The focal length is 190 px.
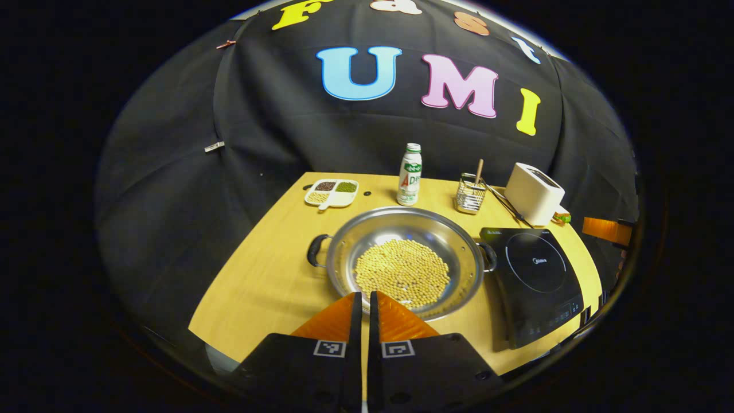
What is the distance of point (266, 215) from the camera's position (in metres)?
0.496

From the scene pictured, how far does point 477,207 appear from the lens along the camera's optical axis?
0.499m

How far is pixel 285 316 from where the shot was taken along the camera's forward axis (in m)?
0.249

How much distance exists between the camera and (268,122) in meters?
0.599

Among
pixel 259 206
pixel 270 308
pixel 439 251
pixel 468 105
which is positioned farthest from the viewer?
pixel 259 206

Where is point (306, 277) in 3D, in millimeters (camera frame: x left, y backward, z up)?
(121, -331, -153)

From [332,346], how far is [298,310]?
0.866 feet

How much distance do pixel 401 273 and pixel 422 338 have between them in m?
0.289

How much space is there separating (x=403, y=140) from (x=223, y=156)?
0.785 metres

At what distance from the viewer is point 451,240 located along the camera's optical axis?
1.193 feet

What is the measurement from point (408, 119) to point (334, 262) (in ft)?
2.213

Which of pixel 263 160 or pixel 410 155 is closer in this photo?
pixel 410 155

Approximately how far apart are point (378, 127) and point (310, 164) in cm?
33.9

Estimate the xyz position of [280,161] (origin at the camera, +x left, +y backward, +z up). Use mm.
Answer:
(380, -715, 240)

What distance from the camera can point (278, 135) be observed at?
646 mm

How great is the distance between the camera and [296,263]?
0.361 metres

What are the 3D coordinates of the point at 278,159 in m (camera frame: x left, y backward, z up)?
(0.385, -0.705, 0.250)

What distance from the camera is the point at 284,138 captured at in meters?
0.662

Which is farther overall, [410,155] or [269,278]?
[410,155]

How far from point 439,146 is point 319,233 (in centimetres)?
63.8

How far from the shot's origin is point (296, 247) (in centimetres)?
40.0

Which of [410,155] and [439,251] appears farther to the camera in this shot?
[410,155]

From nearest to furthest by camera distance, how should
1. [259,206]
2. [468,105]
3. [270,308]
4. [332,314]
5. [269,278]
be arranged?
1. [332,314]
2. [270,308]
3. [269,278]
4. [468,105]
5. [259,206]
